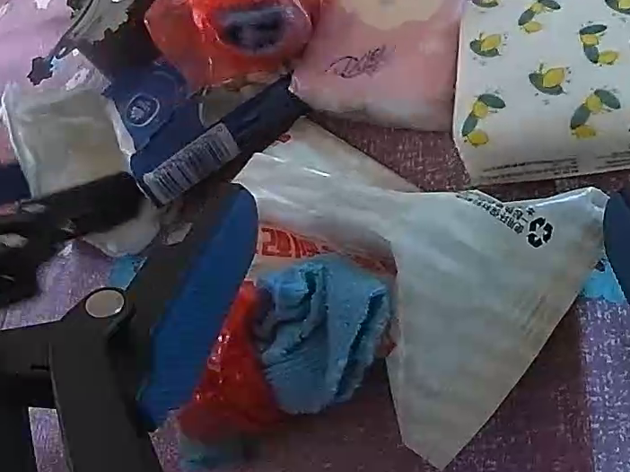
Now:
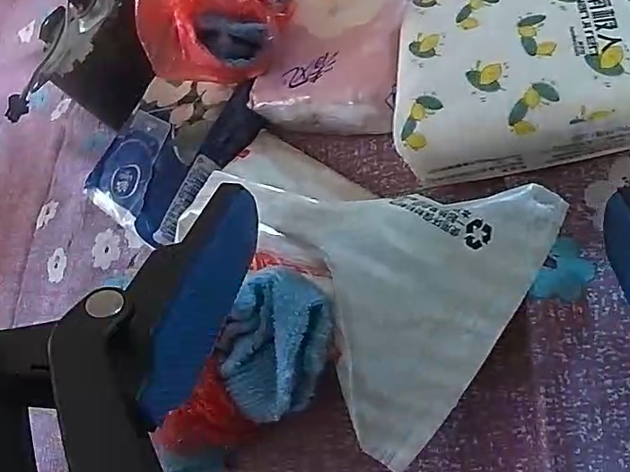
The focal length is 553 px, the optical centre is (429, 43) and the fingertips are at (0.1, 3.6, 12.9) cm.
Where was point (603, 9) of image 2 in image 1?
out of view
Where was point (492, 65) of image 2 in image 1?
[554, 69]
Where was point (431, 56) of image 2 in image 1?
[493, 55]
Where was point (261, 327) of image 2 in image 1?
[311, 315]
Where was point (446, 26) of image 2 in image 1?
[508, 27]
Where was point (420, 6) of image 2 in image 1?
[480, 6]
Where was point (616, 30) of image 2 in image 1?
out of view
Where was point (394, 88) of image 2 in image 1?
[454, 84]
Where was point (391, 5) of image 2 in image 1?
[450, 3]
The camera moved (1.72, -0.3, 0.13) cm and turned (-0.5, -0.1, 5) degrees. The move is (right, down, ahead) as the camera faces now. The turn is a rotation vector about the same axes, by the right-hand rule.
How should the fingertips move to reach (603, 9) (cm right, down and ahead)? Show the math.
Match in image 1: out of view, so can't triangulate
Depth by eye ≈ 14.0 cm
Right of the camera ≈ 4.6 cm
Down from the camera ≈ -0.9 cm
From the fingertips = (right, down, depth) - fingertips = (4.6, -0.9, 14.0) - (0.1, 3.6, 12.9) = (4.5, -4.5, 1.1) cm
Would closing now pinch that exact spot? no
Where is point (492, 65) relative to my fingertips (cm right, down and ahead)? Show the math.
Match in image 1: (554, 69)
Lens distortion: small
With the camera's turn undone = (554, 69) rotated by (0.5, 0.1, -5) degrees = (557, 53)
Parallax in x = 557 - 492 = 65 px
Pixels from centre = 557 - 429 = 128 px
Depth = (focal length * move right - pixels from centre * move ahead) / parallax = (553 * 1.72 - 128 * 0.13) / 65 = (951.16 - 16.64) / 65 = 934.52 / 65 = 14.4 cm
Right of the camera = (x - centre x) * depth / focal length = (492 - 429) * 14.4 / 553 = 1.6 cm
Down from the camera = (y - centre y) * depth / focal length = (65 - 43) * 14.4 / 553 = 0.6 cm
From the fingertips = (right, down, depth) - fingertips = (1.6, 0.6, 14.4) - (0.1, 3.6, 12.9) = (1.5, -3.0, 1.5) cm
Would closing now pinch that exact spot? no
